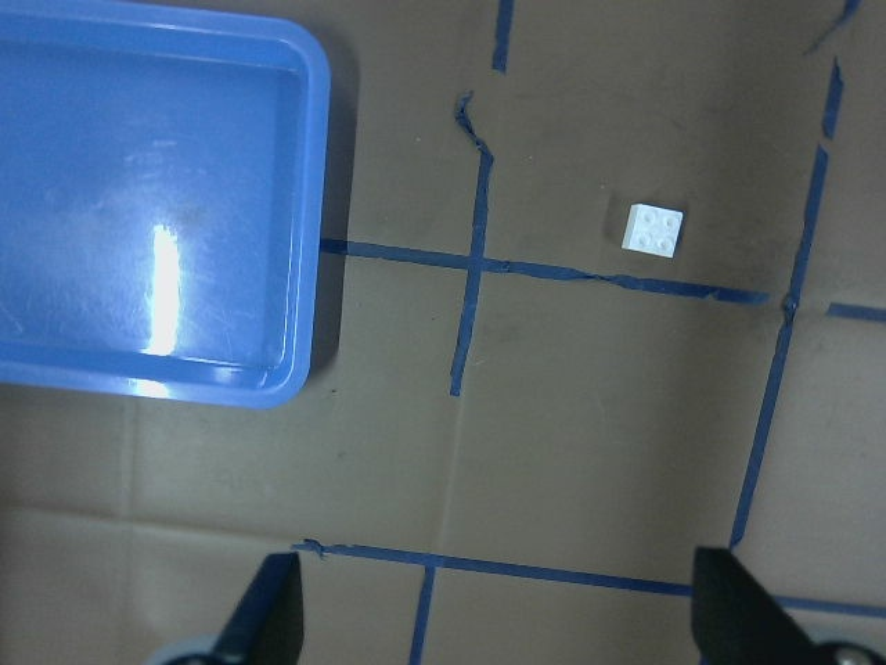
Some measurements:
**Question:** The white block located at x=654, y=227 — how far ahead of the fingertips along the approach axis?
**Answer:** 29.6 cm

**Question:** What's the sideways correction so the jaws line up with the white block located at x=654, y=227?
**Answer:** right: 13.2 cm

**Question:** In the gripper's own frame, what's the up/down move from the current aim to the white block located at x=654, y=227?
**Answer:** up: 10.4 cm

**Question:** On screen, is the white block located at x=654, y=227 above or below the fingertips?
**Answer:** above

